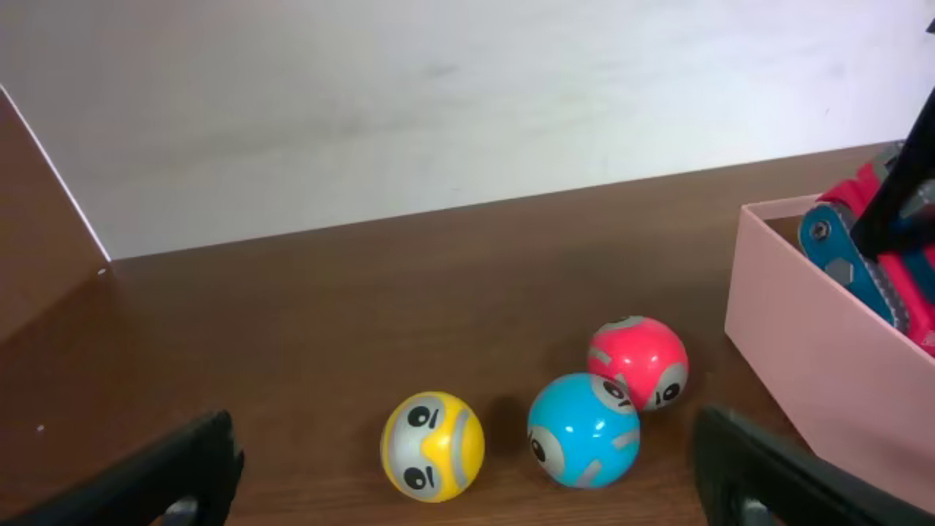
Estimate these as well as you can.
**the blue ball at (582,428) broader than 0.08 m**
No

